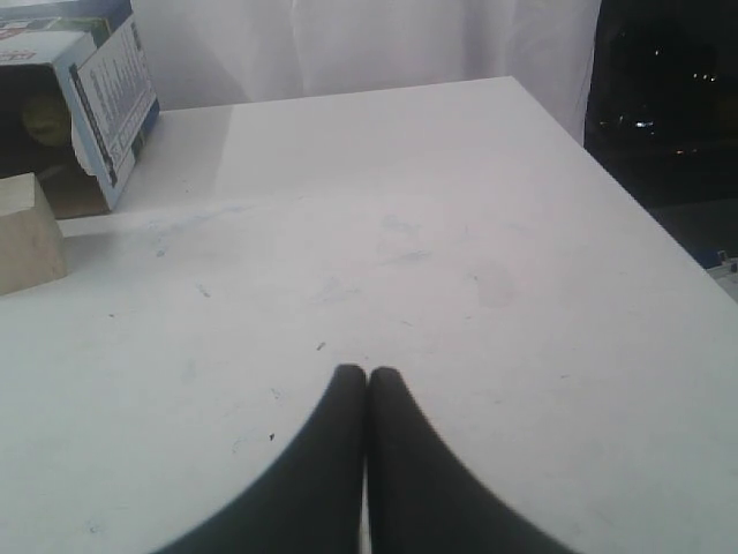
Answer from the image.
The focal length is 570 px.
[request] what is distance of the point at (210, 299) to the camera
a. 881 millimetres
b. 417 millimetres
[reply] b
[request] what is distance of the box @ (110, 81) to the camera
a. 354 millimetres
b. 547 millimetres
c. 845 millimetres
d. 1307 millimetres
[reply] b
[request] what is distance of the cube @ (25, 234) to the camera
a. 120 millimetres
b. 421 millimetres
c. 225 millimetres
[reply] b
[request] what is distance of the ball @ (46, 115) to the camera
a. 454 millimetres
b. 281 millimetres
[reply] a
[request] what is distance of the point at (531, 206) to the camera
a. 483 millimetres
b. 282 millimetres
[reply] a
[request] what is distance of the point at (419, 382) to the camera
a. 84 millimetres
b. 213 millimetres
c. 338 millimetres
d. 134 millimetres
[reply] c
